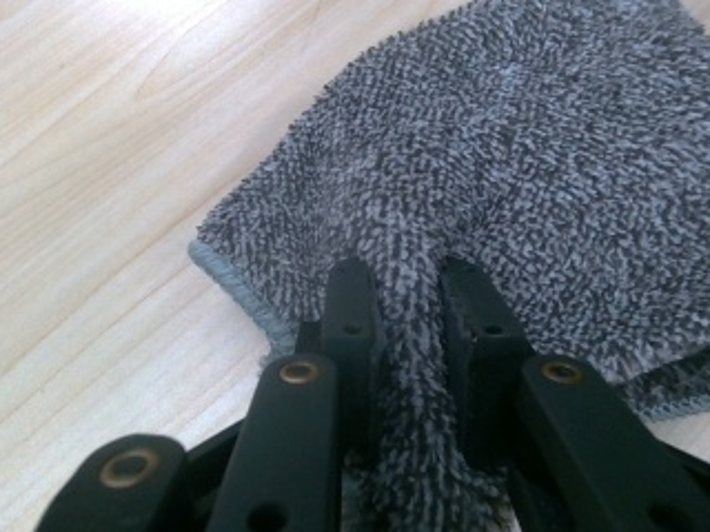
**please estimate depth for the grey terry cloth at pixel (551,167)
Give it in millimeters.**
In this image, the depth of the grey terry cloth at pixel (551,167) is roughly 120 mm.

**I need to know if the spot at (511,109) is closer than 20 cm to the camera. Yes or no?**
yes

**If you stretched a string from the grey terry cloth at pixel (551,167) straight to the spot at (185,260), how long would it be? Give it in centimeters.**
The actual distance between the grey terry cloth at pixel (551,167) and the spot at (185,260) is close to 11.4 cm.

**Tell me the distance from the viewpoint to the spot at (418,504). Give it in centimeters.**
The range from the camera to the spot at (418,504) is 7.5 cm.

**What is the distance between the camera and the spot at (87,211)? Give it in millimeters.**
The range from the camera to the spot at (87,211) is 163 mm.

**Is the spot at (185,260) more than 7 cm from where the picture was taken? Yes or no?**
yes

